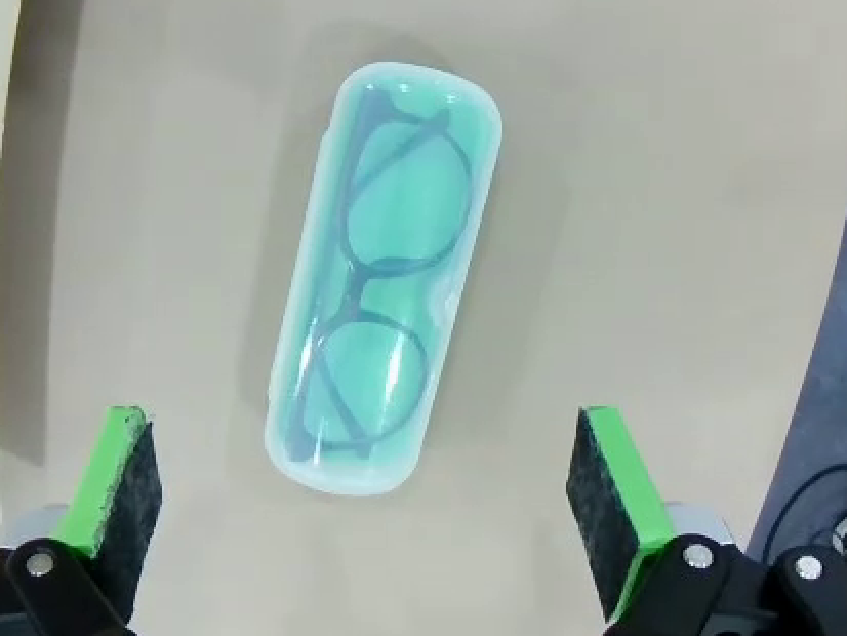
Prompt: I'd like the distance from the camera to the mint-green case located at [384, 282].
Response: 26.3 cm

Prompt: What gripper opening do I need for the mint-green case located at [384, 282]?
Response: 6.2 cm

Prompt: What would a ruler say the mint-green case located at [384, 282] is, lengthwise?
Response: 16.2 cm

